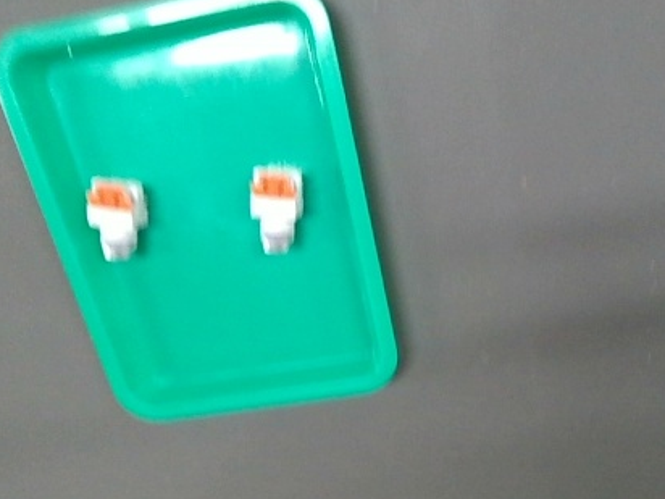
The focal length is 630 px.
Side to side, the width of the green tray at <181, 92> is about 262 mm.
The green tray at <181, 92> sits 496 mm from the camera.
